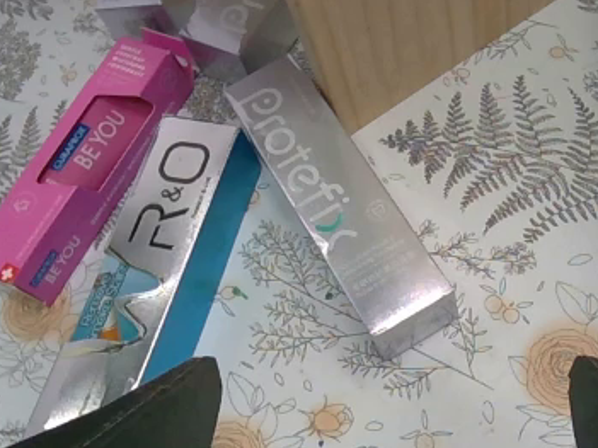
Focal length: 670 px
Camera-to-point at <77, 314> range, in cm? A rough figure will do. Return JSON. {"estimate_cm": 38}
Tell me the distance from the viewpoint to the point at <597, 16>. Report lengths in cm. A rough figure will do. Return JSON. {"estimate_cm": 39}
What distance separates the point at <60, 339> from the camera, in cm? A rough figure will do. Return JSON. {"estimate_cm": 38}
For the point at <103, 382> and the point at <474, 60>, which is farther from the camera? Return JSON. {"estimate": "point at <474, 60>"}
